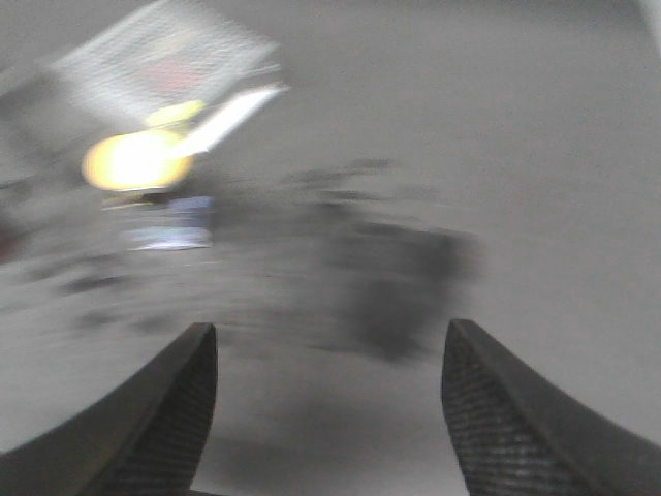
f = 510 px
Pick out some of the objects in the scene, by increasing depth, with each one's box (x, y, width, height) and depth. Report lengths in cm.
yellow object: [82, 129, 110, 63], 27.7 cm
yellow object: [145, 100, 59, 27], 34.7 cm

